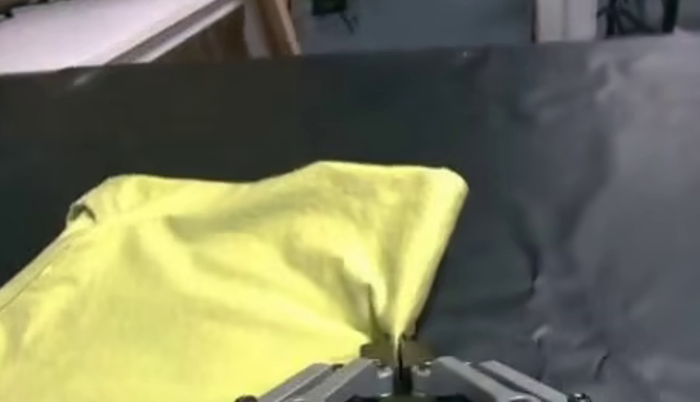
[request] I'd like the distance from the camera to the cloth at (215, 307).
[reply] 26cm
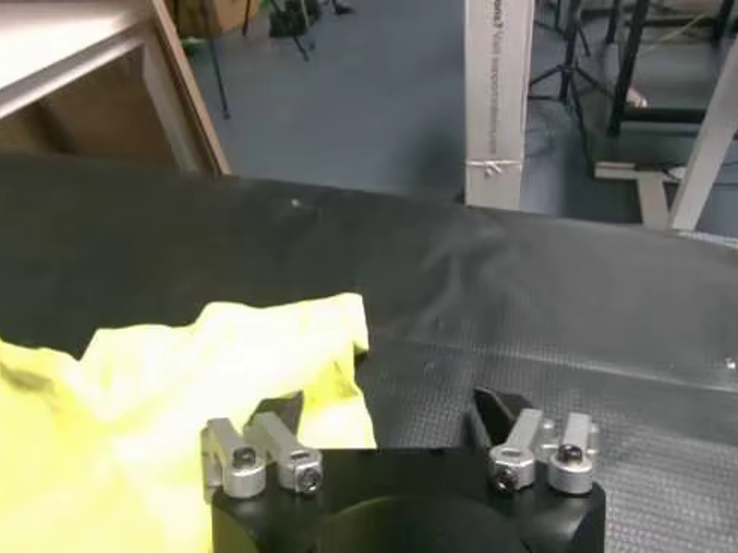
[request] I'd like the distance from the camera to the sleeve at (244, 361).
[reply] 26cm
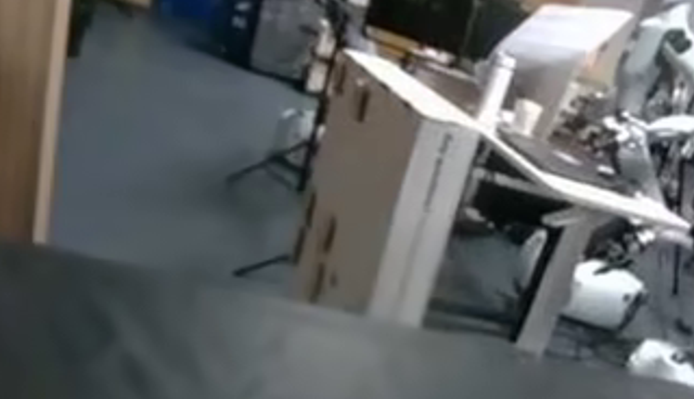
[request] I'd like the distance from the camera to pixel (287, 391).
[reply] 49cm
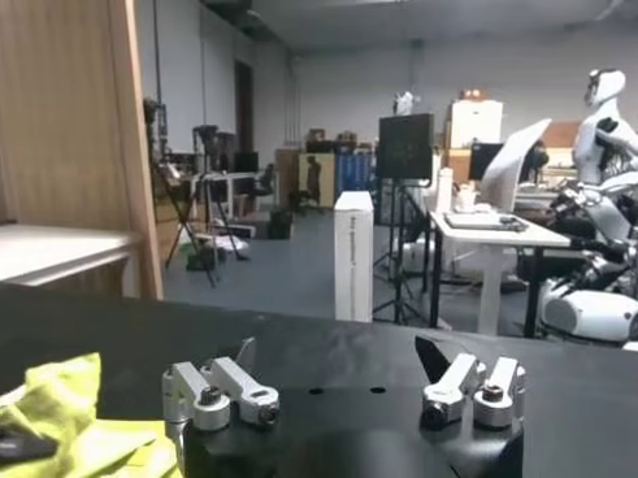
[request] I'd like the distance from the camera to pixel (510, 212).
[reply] 226cm
